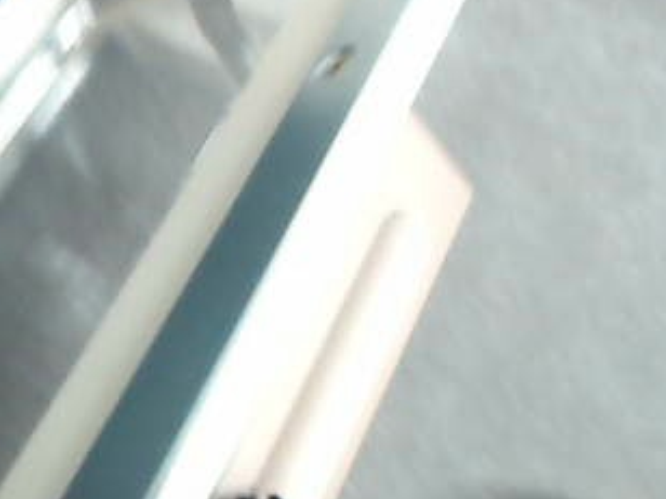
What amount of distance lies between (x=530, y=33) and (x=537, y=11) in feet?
0.03

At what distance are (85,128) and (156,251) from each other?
6.78 inches

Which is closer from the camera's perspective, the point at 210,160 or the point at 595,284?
the point at 210,160

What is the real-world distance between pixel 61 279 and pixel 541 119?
0.17m

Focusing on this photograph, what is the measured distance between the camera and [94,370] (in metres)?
0.14

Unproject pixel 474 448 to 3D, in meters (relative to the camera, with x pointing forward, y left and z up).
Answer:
(0.290, -0.042, -0.059)

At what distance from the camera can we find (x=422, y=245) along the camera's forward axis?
0.17m

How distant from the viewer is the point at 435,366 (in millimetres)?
299

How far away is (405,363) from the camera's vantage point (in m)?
0.30

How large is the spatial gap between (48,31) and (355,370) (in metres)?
0.21

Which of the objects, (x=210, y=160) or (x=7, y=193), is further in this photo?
(x=7, y=193)

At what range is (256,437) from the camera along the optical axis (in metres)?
0.13

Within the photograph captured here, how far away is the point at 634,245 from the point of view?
1.086 ft

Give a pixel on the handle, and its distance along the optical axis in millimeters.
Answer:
(379, 333), 155 millimeters

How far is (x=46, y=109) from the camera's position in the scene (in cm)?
30.7

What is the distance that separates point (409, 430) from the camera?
0.947ft

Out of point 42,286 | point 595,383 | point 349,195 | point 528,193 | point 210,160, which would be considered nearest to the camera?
point 349,195

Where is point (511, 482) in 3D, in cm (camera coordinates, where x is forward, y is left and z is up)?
(28.8, -5.2, -6.9)

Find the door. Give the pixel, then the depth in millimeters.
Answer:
(282, 309), 127 millimeters
